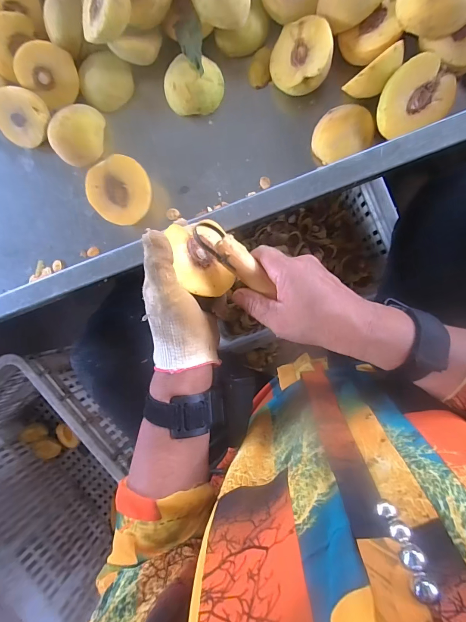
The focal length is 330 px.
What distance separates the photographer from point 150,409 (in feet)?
0.95

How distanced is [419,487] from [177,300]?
0.658 ft

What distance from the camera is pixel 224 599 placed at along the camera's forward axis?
6.76 inches

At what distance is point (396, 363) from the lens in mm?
244

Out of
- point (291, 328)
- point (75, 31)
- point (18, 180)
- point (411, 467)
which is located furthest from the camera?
point (18, 180)

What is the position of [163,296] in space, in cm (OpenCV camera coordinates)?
(-5.5, -1.2, 26.3)

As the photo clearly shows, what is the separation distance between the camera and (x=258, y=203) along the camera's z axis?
1.110 ft

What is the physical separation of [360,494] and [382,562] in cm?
3.7

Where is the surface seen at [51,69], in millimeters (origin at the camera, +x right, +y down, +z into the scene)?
(-208, -276, 379)

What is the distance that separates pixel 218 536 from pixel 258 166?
0.36 meters

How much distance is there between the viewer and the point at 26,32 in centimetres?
38.2

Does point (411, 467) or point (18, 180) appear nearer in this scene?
point (411, 467)

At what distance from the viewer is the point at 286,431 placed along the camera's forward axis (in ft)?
0.95

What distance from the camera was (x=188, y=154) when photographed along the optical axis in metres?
0.40

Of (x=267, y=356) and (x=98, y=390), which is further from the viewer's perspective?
(x=267, y=356)

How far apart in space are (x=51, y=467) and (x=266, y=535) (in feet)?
2.82

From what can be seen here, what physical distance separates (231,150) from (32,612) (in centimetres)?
89.0

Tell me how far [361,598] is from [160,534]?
6.96 inches

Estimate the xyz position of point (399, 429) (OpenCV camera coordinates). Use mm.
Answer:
(120, 85, 239)

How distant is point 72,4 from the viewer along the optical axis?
360 mm

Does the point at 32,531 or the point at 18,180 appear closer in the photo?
the point at 18,180

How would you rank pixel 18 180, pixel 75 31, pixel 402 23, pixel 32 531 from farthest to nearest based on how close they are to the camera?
pixel 32 531 > pixel 18 180 > pixel 75 31 > pixel 402 23

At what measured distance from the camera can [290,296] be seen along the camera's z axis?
257mm
